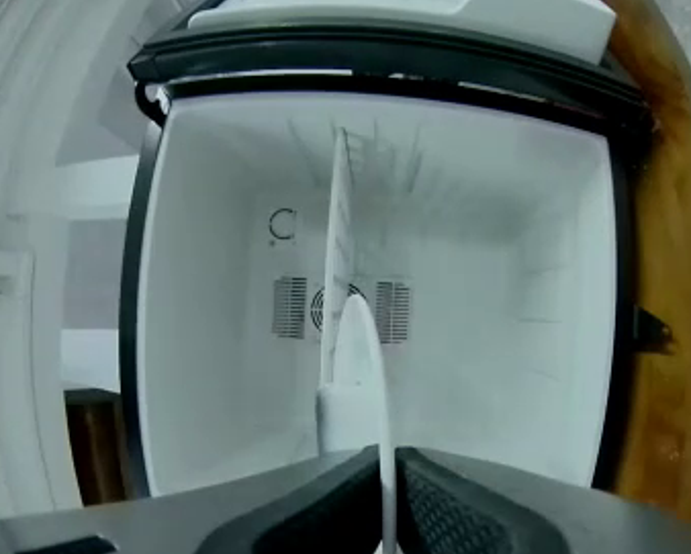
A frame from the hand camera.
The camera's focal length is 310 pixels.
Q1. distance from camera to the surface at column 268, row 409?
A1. 439 mm

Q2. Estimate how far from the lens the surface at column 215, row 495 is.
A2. 65 mm

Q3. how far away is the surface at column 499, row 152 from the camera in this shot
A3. 279 mm

